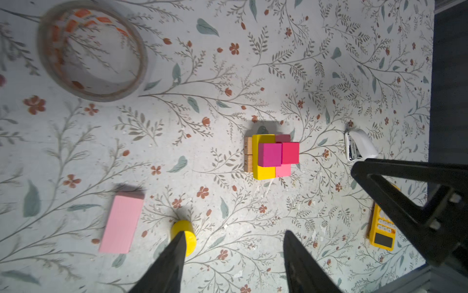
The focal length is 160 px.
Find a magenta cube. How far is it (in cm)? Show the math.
Pixel: (268, 150)
Edge pixels: (258, 155), (281, 155)
Apparent size = 281 − 258 = 23 px
Physical size ≈ 3.3 cm
Depth = focal length × physical size ÷ apparent size = 160 × 3.3 ÷ 23 = 23.0 cm
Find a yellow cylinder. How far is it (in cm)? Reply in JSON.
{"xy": [182, 225], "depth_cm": 21.2}
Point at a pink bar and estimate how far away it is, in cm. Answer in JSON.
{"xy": [127, 205], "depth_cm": 18.7}
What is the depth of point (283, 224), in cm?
28.8
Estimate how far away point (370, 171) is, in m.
0.155
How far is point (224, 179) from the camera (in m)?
0.244
